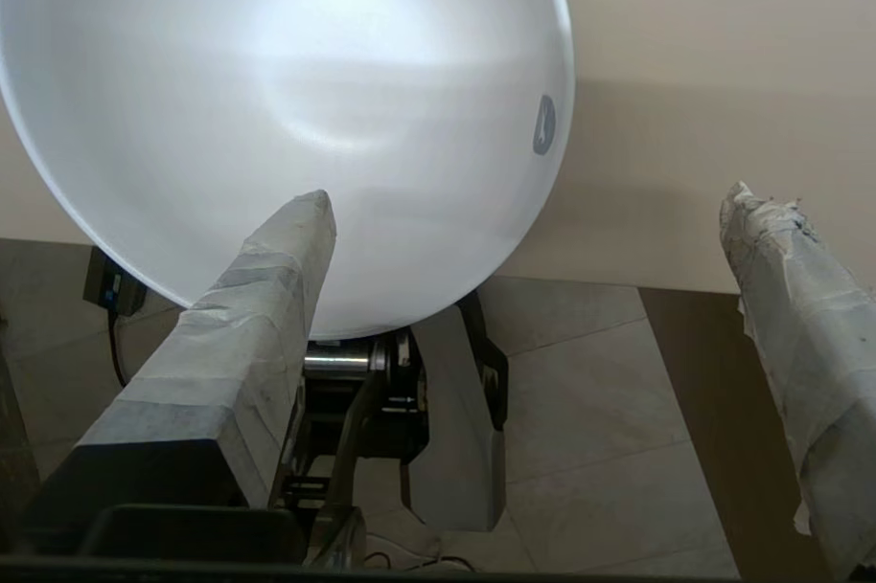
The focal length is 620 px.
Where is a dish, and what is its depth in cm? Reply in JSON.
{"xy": [251, 42], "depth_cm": 16.3}
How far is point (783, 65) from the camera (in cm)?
17.2
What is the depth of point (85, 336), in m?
1.395
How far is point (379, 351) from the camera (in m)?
1.198
